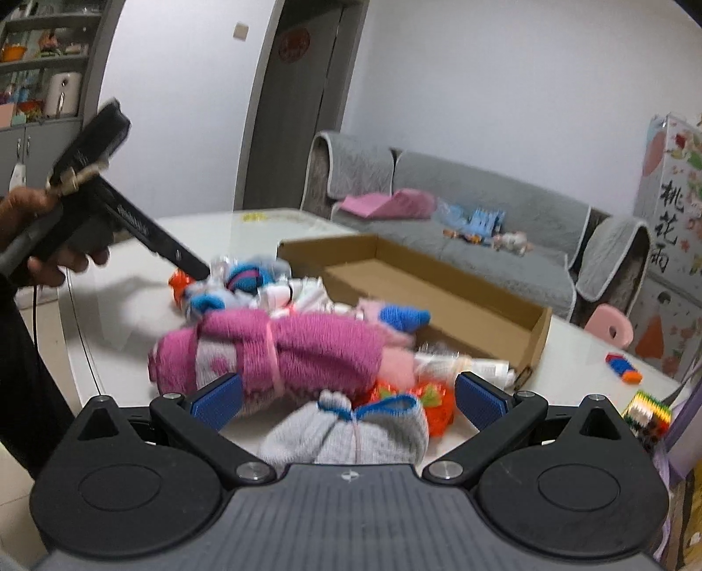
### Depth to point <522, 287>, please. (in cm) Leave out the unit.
106.5

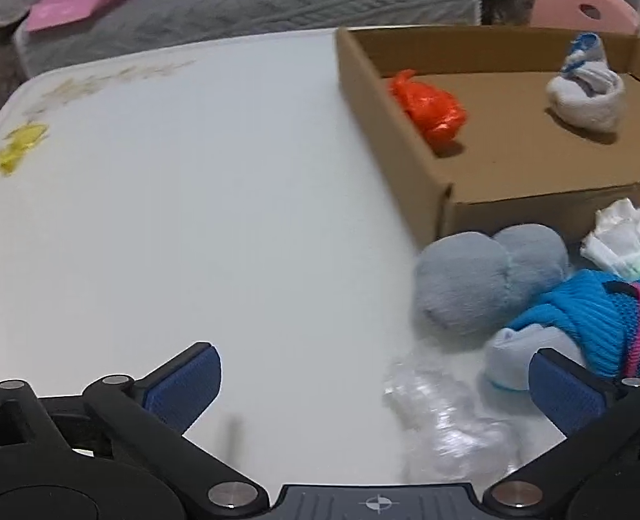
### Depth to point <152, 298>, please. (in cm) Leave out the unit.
22.5

